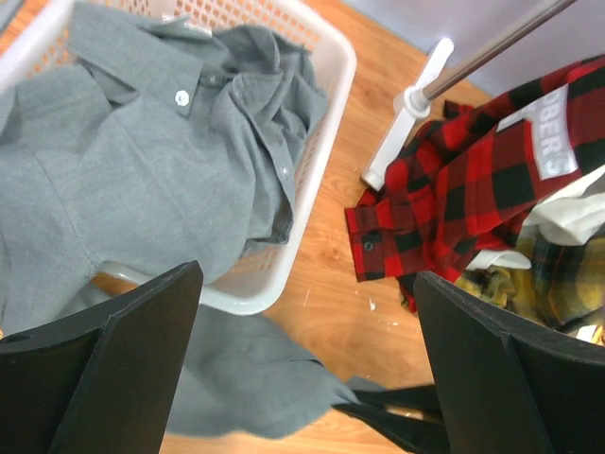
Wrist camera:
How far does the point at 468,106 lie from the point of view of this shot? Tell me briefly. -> Depth: 67.5 cm.
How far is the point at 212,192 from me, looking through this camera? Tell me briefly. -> Around 27.2 cm.
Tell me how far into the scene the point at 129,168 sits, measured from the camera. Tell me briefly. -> Estimated at 25.7 cm.
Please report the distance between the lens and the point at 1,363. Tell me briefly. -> 5.4 cm or so.
